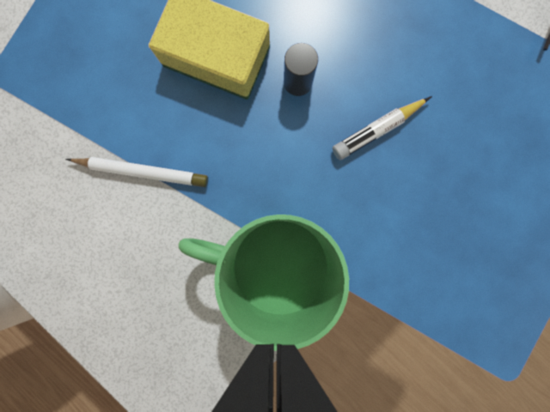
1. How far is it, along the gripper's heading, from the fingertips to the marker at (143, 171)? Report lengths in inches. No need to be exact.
around 7 in
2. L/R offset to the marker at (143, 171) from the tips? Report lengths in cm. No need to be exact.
12 cm left
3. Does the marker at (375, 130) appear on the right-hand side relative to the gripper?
yes
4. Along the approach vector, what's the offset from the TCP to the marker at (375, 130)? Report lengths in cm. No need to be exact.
around 19 cm
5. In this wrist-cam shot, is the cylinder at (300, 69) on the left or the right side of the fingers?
right
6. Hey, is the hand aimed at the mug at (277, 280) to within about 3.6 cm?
no
